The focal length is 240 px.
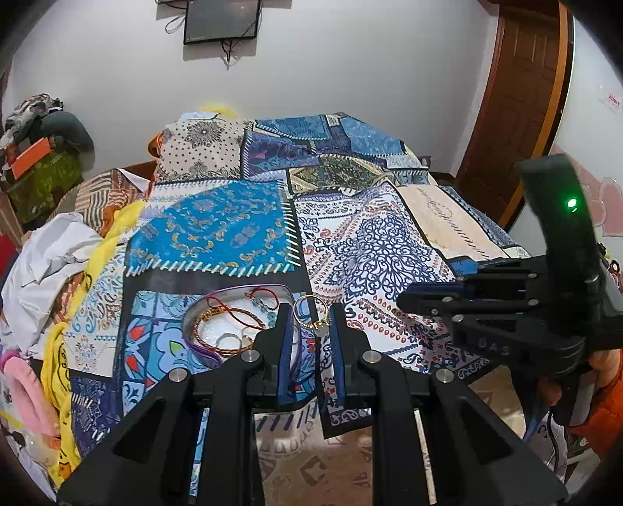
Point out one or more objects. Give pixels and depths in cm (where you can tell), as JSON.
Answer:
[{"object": "round purple tin", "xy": [209, 355], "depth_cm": 15.3}, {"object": "wooden door", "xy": [518, 105]}, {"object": "charm", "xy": [312, 311], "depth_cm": 23.1}, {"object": "patchwork cloth", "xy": [381, 249], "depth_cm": 24.3}]

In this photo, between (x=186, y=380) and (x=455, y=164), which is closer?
(x=186, y=380)

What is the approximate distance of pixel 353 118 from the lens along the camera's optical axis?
78.5 cm

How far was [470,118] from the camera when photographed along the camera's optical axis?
159.8 cm

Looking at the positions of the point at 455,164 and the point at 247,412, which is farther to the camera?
the point at 455,164

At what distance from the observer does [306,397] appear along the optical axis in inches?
6.13

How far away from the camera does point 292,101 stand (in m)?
1.266

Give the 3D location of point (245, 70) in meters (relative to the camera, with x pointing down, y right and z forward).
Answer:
(-1.030, -0.379, 1.042)

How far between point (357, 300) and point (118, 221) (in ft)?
1.730

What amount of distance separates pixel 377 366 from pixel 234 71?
149.8 centimetres

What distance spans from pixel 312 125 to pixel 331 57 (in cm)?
81.1

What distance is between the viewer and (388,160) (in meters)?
0.628

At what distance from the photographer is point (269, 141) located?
60.6 cm

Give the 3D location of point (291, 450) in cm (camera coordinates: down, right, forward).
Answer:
(14.0, -1.5, 12.5)

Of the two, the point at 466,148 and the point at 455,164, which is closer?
the point at 466,148

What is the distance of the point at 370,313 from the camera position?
0.190 meters

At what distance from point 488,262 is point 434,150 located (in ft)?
6.496

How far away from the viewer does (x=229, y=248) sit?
27.9 cm
